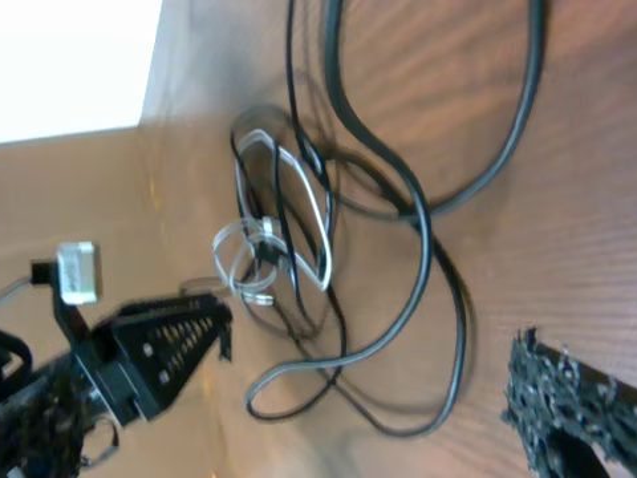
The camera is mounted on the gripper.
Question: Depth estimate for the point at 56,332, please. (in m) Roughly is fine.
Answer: ~0.78 m

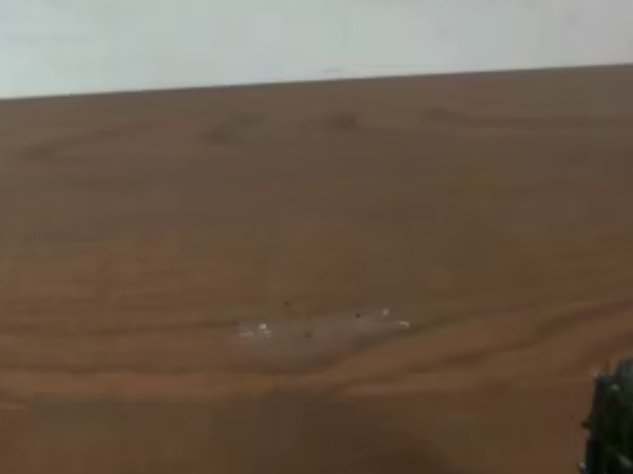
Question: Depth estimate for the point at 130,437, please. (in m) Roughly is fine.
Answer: ~0.30 m

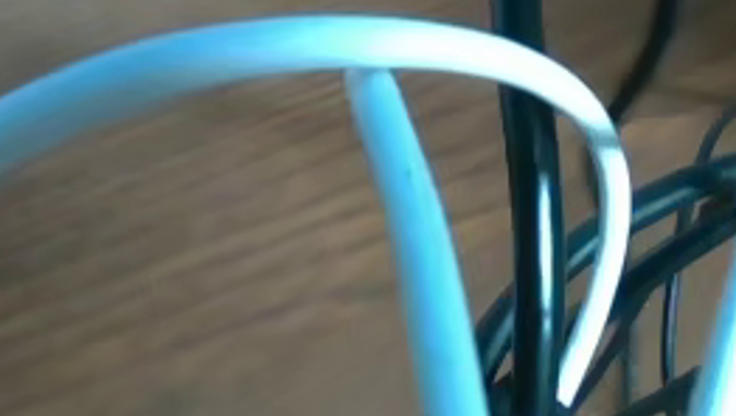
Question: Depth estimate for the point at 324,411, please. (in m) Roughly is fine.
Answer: ~0.34 m

